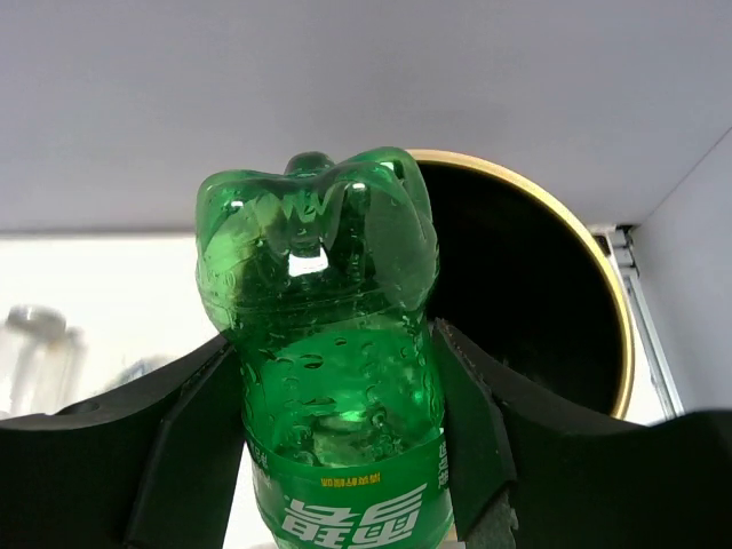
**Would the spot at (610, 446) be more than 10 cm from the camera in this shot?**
no

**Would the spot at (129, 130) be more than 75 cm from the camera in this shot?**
no

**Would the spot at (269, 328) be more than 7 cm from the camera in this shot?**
yes

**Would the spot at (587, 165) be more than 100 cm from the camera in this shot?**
no

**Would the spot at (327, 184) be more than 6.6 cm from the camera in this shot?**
yes

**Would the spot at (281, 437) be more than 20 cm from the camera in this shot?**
no

